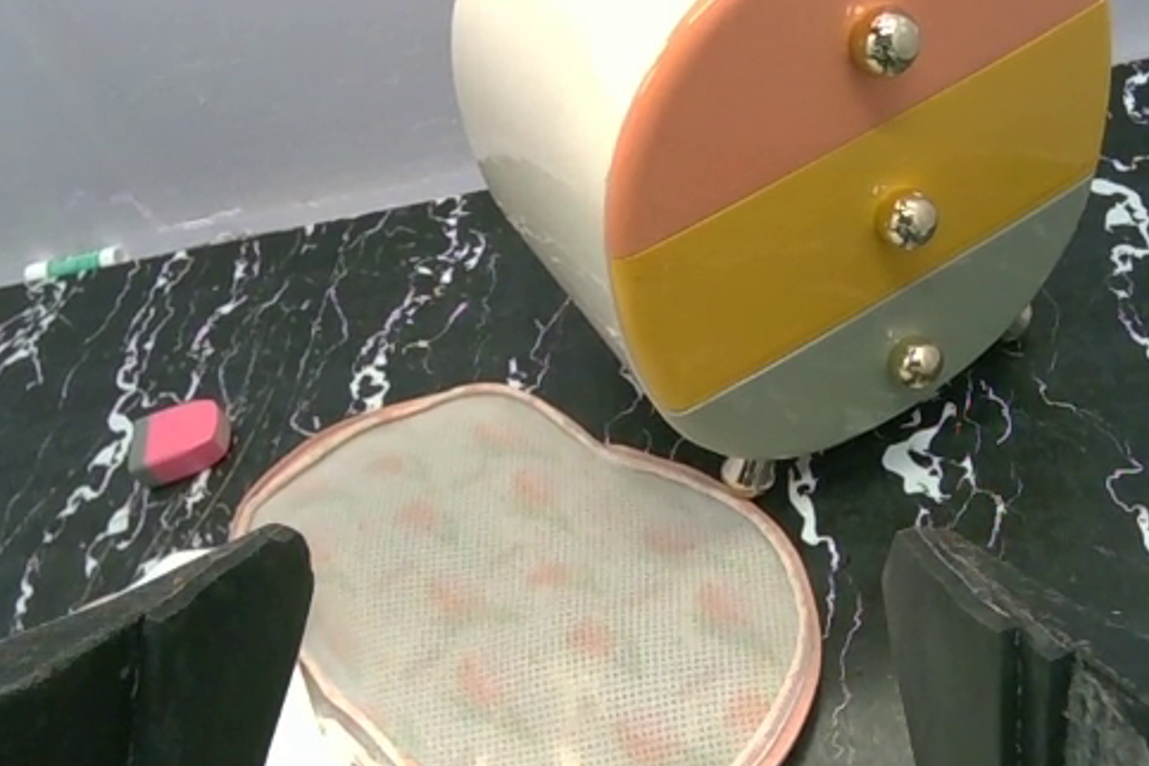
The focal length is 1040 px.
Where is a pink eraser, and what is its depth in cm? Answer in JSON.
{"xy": [184, 431], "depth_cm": 59.1}
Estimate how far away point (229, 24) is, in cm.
66.1
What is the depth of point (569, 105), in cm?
35.6
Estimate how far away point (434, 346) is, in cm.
61.8
